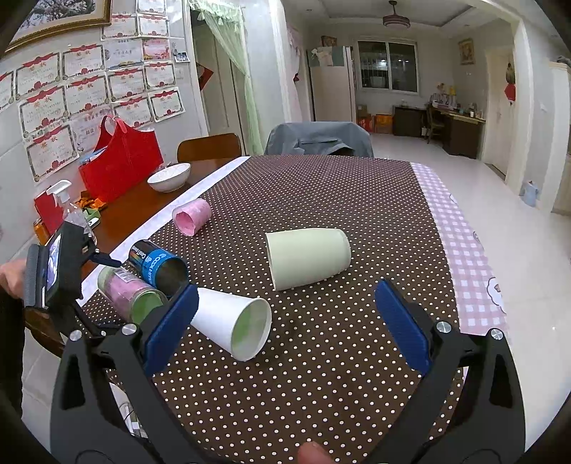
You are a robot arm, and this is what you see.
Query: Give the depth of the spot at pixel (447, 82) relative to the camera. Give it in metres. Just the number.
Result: 2.929
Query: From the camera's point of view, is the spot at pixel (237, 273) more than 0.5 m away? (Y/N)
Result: N
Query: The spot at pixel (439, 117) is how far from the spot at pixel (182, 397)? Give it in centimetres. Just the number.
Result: 463.0
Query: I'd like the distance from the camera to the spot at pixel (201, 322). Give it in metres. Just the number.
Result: 0.209
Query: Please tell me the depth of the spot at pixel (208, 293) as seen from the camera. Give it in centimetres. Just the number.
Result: 23.2
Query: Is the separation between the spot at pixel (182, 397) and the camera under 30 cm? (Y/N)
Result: Y
